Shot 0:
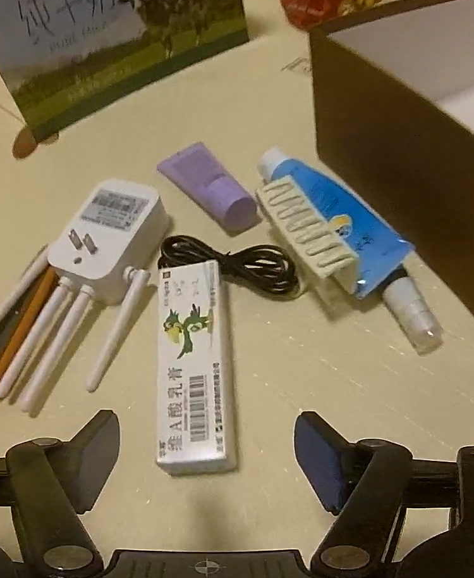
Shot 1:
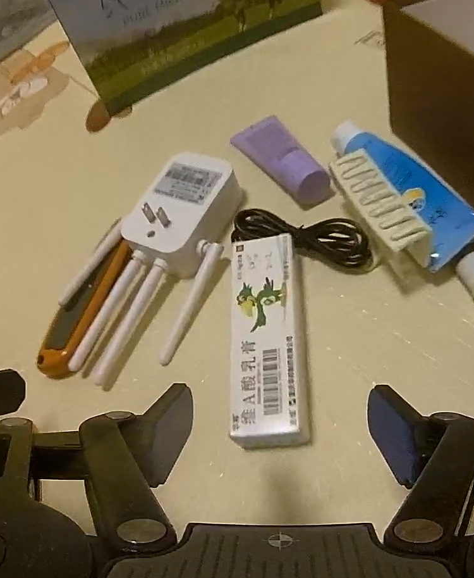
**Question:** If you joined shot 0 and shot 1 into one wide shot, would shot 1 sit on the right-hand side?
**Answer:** no

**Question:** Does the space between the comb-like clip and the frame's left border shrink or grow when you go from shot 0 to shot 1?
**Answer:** grow

